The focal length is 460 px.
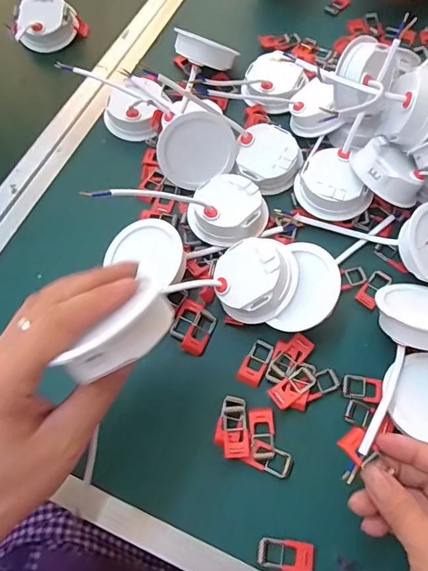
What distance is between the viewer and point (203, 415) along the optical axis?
14.07 inches

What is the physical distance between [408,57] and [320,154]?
13.6 cm

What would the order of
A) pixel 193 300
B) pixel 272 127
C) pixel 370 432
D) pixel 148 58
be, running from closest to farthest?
pixel 370 432, pixel 193 300, pixel 272 127, pixel 148 58

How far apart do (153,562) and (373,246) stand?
1.218ft

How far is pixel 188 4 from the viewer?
56.7 centimetres

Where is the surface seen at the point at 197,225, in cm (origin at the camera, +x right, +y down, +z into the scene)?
(-1.5, -5.4, 41.1)

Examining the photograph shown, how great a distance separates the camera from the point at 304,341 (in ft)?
1.214

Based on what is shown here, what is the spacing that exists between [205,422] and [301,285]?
0.423ft

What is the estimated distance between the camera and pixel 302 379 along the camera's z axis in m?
0.359

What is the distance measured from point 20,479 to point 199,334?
0.186m

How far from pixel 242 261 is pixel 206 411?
0.120 meters

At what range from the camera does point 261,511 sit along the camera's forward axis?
32.8cm

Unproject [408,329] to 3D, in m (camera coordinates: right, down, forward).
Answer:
(0.148, 0.033, 0.343)

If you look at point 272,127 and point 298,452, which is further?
point 272,127

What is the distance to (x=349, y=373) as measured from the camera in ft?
1.191

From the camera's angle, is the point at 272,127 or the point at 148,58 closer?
the point at 272,127

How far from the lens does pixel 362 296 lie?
390 millimetres

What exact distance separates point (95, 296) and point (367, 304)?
24.5 centimetres

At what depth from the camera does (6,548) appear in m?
0.446

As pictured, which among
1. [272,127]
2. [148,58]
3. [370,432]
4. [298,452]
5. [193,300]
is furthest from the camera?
[148,58]

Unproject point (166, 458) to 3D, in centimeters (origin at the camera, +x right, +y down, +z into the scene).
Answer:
(-3.5, 12.8, 34.8)

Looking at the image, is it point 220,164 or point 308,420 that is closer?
point 308,420

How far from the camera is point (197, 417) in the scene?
14.05 inches
